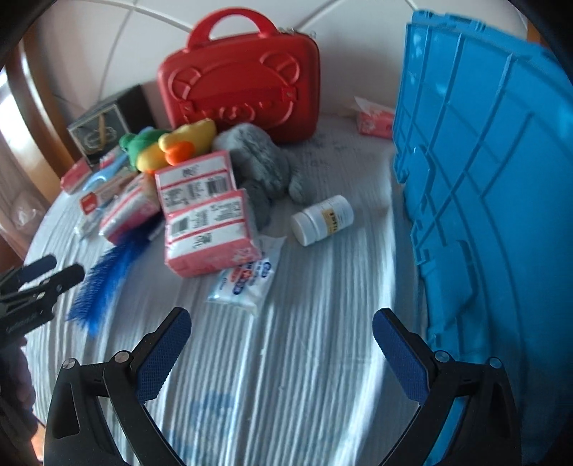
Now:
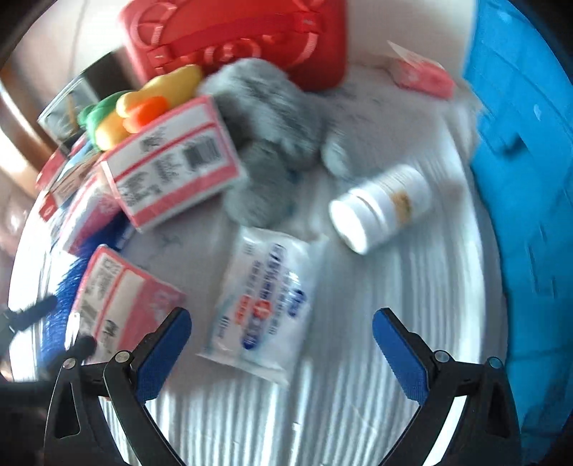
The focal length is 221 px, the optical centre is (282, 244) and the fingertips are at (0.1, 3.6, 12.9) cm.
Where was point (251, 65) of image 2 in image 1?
[248, 131]
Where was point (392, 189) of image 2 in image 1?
[325, 210]
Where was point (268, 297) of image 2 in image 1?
[250, 267]
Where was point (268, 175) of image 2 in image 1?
[255, 200]
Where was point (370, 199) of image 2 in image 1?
[310, 215]
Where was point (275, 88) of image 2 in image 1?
[262, 148]
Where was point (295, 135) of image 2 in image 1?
[271, 177]
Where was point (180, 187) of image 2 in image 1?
[200, 203]
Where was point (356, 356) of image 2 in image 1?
[302, 303]
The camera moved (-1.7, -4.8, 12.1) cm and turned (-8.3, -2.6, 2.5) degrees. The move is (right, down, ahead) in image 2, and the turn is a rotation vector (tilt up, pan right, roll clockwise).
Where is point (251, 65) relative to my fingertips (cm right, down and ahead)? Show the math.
In image 1: (248, 131)
Lens distortion: too large to triangulate
Estimated depth: about 14.1 cm
Right of the camera: about -2.6 cm
Down from the camera: about -15.2 cm
Offset = (right, down, depth) - fingertips = (-2.6, -15.2, 14.1) - (0.1, 3.6, 12.9) = (-2.7, -18.8, 1.2) cm
Between the fingers? no
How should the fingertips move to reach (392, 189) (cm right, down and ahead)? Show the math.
In image 1: (325, 210)
Lens distortion: too large to triangulate
Estimated depth: about 14.1 cm
Right of the camera: about 7.9 cm
Down from the camera: about -3.9 cm
Offset = (right, down, depth) - fingertips = (7.9, -3.9, 14.1) - (0.1, 3.6, 12.9) = (7.8, -7.5, 1.2) cm
Between the fingers? no
